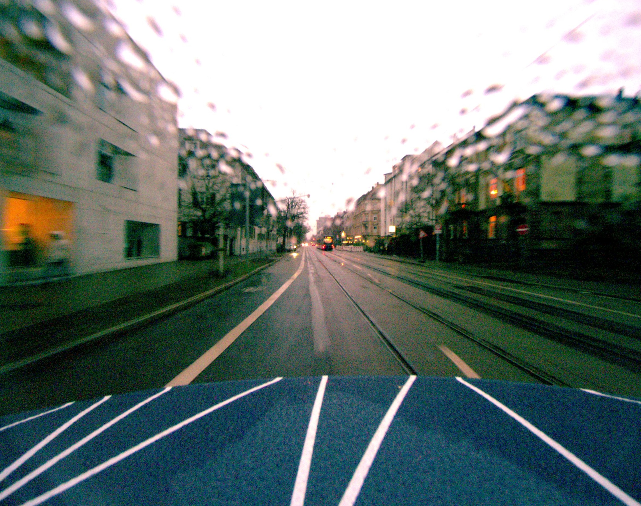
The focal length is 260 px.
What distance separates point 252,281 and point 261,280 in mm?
452

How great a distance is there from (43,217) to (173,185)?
336 inches

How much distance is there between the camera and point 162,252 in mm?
17298

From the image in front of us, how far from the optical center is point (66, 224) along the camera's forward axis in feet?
35.4

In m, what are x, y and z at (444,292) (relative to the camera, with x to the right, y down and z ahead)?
(4.33, 1.36, 9.02)

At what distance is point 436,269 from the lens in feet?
61.8

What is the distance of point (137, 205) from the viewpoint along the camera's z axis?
1475 centimetres

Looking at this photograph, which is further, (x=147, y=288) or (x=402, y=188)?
(x=402, y=188)

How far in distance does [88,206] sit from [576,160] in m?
32.5

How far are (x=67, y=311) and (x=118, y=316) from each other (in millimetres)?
1394

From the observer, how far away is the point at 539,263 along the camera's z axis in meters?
19.5

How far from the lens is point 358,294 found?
8.62m

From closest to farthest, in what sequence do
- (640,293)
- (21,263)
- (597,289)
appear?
(640,293) → (597,289) → (21,263)

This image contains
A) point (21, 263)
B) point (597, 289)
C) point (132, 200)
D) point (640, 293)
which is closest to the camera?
point (640, 293)

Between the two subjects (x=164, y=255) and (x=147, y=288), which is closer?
(x=147, y=288)

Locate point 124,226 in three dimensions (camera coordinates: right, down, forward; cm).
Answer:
(-1020, -139, 1378)

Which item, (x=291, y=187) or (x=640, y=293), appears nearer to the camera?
(x=640, y=293)

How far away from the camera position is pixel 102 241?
1236 centimetres

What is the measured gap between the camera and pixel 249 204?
18342mm

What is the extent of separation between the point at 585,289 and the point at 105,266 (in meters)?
20.6

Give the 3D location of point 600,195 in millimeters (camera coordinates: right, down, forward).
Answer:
(22749, -4658, 20527)

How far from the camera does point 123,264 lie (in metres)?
13.7

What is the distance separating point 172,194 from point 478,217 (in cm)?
2842
